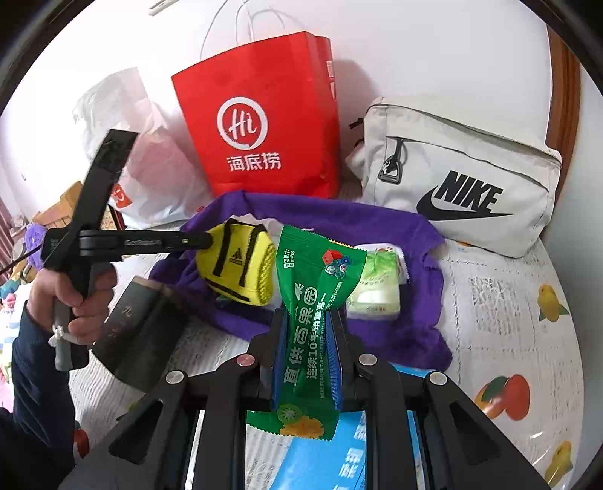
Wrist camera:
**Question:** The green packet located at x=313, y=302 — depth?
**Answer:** 4.5 in

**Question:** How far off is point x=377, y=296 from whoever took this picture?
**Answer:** 8.6 in

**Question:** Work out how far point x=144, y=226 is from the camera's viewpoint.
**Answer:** 16.1 in

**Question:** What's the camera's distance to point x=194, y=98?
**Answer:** 10.4 in

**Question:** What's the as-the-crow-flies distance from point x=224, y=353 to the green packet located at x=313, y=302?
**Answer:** 6.4 in

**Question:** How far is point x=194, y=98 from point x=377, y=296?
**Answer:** 14.7 in

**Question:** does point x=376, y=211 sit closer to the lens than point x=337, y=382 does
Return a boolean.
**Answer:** False

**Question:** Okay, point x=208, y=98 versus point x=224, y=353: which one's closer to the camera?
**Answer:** Point x=224, y=353

